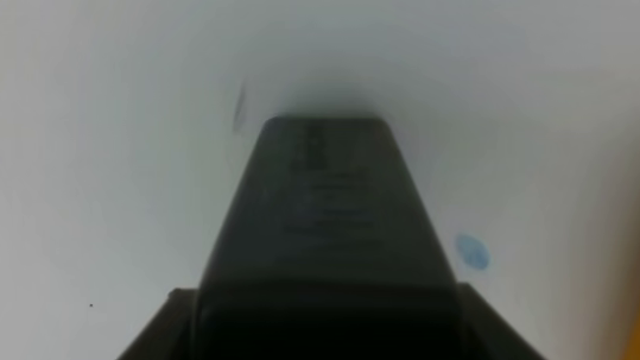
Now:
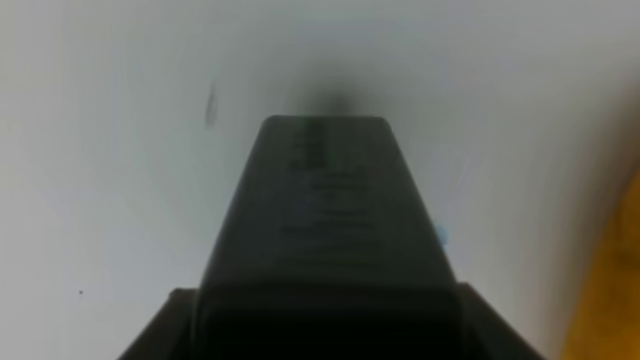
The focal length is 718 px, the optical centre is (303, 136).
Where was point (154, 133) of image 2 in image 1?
[176, 136]
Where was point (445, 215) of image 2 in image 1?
[484, 233]
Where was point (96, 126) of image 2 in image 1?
[114, 127]
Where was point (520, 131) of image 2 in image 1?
[567, 144]
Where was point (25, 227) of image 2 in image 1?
[33, 233]
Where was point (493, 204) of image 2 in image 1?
[535, 223]
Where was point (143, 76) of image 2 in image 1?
[166, 75]
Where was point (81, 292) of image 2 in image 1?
[90, 305]
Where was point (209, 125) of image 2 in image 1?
[234, 129]
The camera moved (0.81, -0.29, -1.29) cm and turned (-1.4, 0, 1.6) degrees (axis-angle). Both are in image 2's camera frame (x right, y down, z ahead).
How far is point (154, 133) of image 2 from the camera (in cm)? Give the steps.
In image 1: (176, 136)
Lens distortion: small
With the camera's turn undone = (176, 136) rotated by (1.4, 0, -1.6) degrees = (176, 122)
Parallax in x = 176 - 154 = 22 px
Pixels from centre = 176 - 303 = -127 px
Depth = (focal length * move right - pixels from centre * move ahead) / parallax = (718 * 0.81 - (-127) * (-1.29)) / 22 = (581.58 - 163.83) / 22 = 417.75 / 22 = 19.0 cm
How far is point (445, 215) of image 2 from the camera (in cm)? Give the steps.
In image 1: (484, 233)
Lens distortion: small
With the camera's turn undone = (484, 233) rotated by (1.4, 0, -1.6) degrees = (486, 210)
Parallax in x = 486 - 445 = 41 px
Pixels from centre = 486 - 303 = 183 px
Depth = (focal length * move right - pixels from centre * move ahead) / parallax = (718 * 0.81 - 183 * (-1.29)) / 41 = (581.58 - (-236.07)) / 41 = 817.65 / 41 = 19.9 cm
